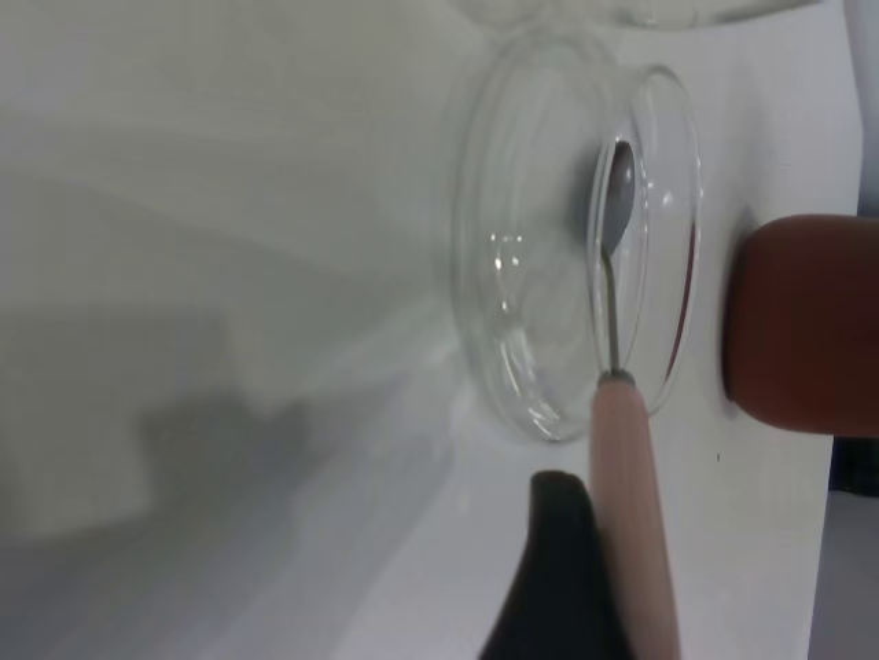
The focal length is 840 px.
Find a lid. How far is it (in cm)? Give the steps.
Position in the image: (554, 103)
Opposite edges: (565, 439), (585, 40)
Size in the image = √((585 − 565)² + (439 − 40)²) = 400 px
True size ≈ 10.0 cm
Distance from the camera = focal length × true size ÷ size in the image = 840 × 10.0 ÷ 400 = 21.0 cm
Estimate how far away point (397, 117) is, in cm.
14.4
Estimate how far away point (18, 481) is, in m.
0.090
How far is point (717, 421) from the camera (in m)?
0.363
